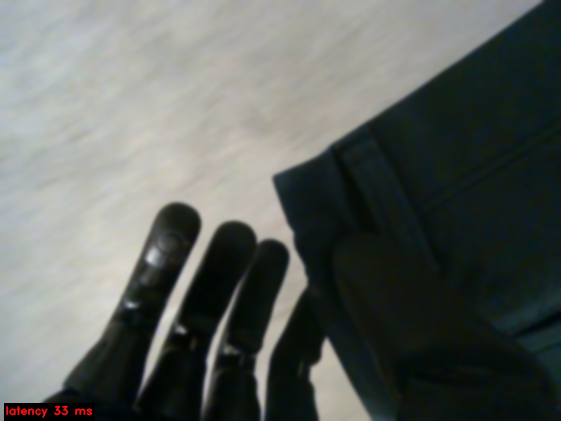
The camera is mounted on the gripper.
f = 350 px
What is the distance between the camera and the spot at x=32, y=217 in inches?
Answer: 24.3 in
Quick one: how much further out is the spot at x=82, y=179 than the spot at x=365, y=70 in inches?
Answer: 4.0 in
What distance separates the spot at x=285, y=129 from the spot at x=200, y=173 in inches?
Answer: 6.3 in
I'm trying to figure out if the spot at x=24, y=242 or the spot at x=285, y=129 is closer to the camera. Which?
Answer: the spot at x=285, y=129
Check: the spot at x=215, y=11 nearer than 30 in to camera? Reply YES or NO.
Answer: YES
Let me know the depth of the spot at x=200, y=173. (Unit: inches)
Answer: 22.5 in
